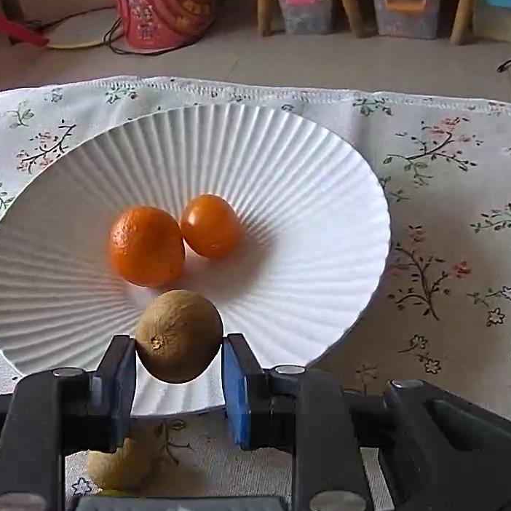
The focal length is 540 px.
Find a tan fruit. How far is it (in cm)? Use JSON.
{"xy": [179, 326], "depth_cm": 14.0}
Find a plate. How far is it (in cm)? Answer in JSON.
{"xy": [300, 280], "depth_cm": 24.9}
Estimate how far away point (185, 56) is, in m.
1.201
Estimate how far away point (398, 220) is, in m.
0.286
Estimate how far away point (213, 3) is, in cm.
122.9
